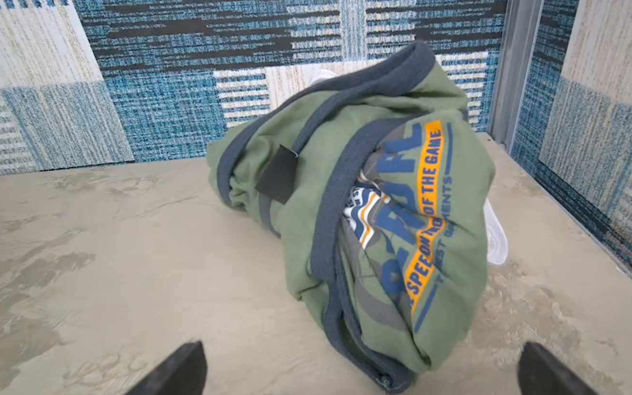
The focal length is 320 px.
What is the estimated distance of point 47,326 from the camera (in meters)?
0.29

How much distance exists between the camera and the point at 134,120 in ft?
1.64

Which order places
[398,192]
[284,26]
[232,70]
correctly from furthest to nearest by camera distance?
1. [232,70]
2. [284,26]
3. [398,192]

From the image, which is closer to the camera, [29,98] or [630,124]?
[630,124]

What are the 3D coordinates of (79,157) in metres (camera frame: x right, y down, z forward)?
(-0.338, -0.057, 0.527)

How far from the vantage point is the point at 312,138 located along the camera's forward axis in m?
0.24

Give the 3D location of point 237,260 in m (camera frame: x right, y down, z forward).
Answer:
(-0.069, 0.054, 0.317)

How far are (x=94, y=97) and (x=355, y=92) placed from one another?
1.386ft

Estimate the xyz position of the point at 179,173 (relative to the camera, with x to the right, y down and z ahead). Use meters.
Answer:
(-0.176, -0.031, 0.462)

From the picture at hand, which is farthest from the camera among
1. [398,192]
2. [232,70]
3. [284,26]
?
[232,70]

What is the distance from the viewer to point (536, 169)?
426 mm

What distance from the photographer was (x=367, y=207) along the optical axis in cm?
19.4

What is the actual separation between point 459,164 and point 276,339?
174mm

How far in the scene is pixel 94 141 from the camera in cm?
51.6

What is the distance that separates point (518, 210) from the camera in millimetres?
317

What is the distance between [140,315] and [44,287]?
10.6cm

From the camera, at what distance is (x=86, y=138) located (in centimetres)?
51.4

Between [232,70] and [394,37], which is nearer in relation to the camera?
[394,37]

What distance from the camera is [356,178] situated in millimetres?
213

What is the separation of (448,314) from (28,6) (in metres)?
0.56

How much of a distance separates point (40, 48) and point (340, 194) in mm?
469

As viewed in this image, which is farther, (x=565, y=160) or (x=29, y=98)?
(x=29, y=98)

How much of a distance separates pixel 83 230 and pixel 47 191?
12.6 cm
